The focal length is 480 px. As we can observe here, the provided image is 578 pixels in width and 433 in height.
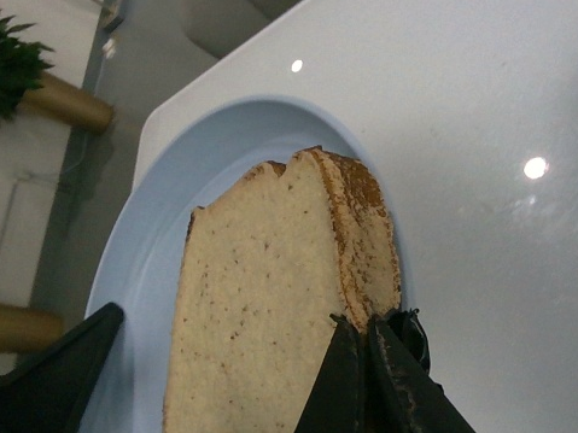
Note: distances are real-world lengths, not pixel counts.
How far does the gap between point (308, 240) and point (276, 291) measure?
0.020 m

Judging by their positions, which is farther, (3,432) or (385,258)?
(3,432)

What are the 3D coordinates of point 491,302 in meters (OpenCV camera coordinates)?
(0.164, 0.069, 0.381)

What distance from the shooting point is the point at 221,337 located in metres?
0.163

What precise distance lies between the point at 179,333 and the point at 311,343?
0.298ft

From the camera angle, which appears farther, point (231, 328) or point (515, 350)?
point (515, 350)

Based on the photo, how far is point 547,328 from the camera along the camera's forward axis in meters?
0.348

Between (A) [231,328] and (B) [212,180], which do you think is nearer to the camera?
(A) [231,328]

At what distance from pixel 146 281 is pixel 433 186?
0.952ft

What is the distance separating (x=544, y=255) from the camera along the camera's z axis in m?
0.364

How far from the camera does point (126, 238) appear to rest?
0.266 m

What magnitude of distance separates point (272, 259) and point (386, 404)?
7.0 cm

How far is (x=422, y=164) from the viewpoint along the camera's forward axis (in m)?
0.466

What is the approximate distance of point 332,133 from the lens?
17.3 centimetres

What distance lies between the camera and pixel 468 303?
0.395 metres

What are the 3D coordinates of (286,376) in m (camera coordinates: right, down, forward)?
(-0.001, 0.042, 0.125)

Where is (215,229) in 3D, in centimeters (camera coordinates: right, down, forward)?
(-2.8, 0.5, 18.3)

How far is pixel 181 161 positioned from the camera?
0.808 feet

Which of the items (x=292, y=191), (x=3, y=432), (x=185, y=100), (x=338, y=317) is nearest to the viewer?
(x=338, y=317)

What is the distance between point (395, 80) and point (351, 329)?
0.476m

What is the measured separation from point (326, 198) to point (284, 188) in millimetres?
25

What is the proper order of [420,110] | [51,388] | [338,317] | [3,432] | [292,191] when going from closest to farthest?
[338,317] < [292,191] < [3,432] < [51,388] < [420,110]

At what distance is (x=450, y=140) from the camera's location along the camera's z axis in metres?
0.453
